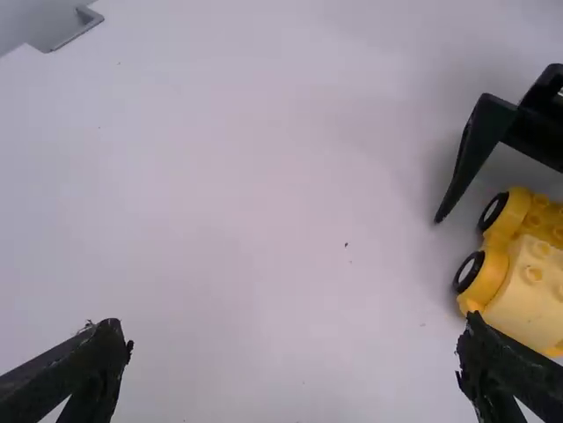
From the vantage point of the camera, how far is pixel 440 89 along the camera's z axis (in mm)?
291

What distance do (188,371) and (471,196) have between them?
0.214 meters

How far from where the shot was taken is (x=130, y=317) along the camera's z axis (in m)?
0.196

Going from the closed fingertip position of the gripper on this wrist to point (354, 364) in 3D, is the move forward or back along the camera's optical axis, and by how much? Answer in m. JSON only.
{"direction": "forward", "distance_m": 0.093}

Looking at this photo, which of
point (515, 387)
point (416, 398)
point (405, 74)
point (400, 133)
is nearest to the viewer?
point (515, 387)

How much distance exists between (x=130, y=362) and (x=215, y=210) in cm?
10.2

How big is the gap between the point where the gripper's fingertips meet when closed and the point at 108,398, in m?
0.048

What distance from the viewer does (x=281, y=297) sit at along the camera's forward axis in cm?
20.4

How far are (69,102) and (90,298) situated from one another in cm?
16.9

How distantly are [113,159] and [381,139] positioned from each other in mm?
200

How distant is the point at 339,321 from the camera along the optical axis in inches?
7.80

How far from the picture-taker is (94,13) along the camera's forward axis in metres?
0.331

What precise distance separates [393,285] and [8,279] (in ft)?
0.766

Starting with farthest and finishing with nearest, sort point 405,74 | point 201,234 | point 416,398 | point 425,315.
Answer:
1. point 405,74
2. point 201,234
3. point 425,315
4. point 416,398

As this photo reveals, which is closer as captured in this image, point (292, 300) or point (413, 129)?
point (292, 300)

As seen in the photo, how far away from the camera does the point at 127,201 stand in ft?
0.763

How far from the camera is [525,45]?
0.321m

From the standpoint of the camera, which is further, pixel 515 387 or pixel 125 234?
pixel 125 234

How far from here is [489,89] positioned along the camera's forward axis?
29.2cm

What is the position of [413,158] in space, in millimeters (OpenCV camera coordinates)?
(93, -42, 255)

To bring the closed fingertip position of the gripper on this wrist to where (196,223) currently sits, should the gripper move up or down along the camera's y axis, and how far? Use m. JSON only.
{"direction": "up", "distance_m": 0.029}

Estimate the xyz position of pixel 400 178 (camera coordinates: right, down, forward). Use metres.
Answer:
(0.080, -0.026, 0.246)

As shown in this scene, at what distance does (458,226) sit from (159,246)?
0.197 m

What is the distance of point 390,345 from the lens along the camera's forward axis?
193 mm

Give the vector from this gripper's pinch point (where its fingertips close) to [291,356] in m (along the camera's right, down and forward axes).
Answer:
(0.001, 0.043, 0.094)

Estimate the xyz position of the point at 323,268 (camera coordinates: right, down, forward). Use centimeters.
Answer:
(2.1, 3.3, 21.3)
